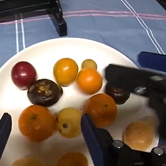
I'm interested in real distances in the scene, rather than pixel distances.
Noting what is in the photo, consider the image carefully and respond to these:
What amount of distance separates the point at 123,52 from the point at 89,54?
3.37 inches

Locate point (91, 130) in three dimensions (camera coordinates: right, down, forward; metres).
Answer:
(0.007, 0.033, 0.100)

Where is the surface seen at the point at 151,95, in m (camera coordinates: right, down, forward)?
(0.044, 0.008, 0.085)

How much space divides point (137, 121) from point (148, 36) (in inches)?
9.11

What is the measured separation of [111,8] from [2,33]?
0.28m

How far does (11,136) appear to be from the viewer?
0.17 meters

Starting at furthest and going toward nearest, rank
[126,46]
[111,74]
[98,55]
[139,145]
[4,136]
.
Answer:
[126,46] > [98,55] > [139,145] > [111,74] > [4,136]

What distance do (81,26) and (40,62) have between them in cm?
13.9

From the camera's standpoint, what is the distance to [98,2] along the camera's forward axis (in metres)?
0.36

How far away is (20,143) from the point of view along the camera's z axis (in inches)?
6.63

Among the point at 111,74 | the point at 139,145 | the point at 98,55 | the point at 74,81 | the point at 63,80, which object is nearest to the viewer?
the point at 111,74

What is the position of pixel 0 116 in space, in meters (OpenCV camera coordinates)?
(-0.109, 0.048, 0.173)

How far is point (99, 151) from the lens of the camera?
0.08 m

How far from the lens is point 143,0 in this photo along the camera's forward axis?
42.6 centimetres

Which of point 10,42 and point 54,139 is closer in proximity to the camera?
point 54,139

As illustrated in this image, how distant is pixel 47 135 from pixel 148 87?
12.6 centimetres

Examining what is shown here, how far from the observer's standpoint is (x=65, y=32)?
28.9 centimetres

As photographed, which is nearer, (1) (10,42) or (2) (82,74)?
(2) (82,74)

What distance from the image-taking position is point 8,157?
149 millimetres

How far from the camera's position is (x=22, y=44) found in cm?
25.9

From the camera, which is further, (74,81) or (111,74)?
(74,81)

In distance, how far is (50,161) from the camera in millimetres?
168

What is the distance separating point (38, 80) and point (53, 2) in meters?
0.19
